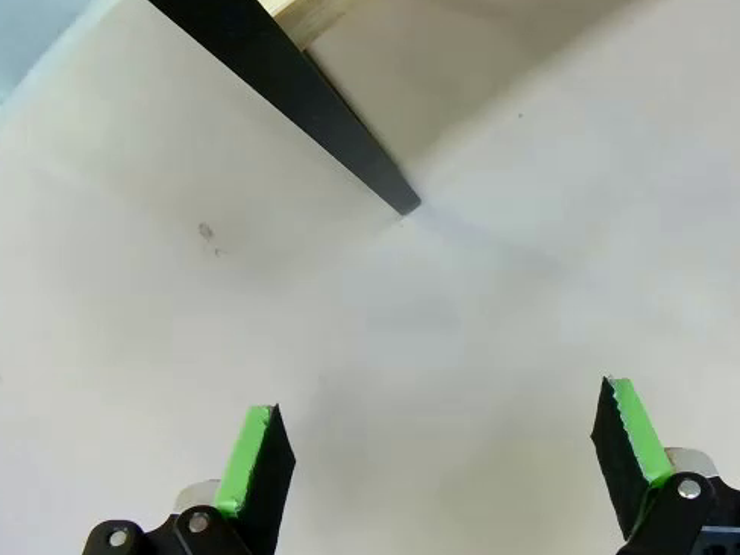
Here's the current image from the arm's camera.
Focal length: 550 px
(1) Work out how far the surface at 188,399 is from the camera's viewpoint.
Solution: It's 9.7 in away.
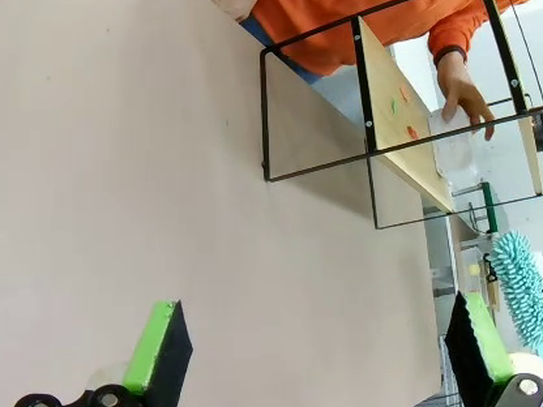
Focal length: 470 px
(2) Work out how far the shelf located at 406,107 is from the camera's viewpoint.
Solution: It's 26.6 in away.
